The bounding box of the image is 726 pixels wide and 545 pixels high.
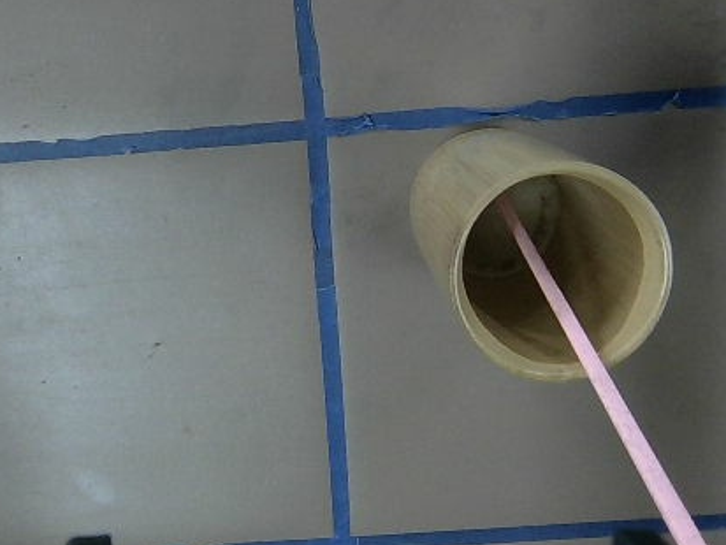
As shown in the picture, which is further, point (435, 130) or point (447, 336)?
point (447, 336)

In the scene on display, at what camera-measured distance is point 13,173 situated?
404 millimetres

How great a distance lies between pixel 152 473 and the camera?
1.490ft

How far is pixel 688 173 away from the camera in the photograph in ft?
1.38

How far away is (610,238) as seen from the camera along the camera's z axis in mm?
342

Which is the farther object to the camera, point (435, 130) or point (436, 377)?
point (436, 377)

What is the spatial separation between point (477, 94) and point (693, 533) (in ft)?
0.75

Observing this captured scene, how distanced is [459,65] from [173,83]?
0.14 m

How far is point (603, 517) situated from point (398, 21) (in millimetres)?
297

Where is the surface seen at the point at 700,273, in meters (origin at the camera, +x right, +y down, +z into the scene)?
(0.175, 0.000, 0.437)

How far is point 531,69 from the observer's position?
403mm

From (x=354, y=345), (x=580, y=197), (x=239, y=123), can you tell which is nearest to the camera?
(x=580, y=197)

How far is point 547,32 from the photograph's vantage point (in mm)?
399

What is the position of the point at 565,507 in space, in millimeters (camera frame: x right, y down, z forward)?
(113, 132, 471)

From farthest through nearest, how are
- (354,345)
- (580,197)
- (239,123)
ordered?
(354,345) > (239,123) > (580,197)

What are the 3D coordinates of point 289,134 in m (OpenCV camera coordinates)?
(-0.037, -0.070, 0.406)

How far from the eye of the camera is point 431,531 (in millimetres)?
473

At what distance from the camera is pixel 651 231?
0.30 m

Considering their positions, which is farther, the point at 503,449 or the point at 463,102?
the point at 503,449

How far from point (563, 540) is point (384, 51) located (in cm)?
29.2

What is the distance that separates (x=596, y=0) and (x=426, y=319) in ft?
0.59

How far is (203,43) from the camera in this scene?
1.284 ft

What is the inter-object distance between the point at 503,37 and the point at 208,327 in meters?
0.21
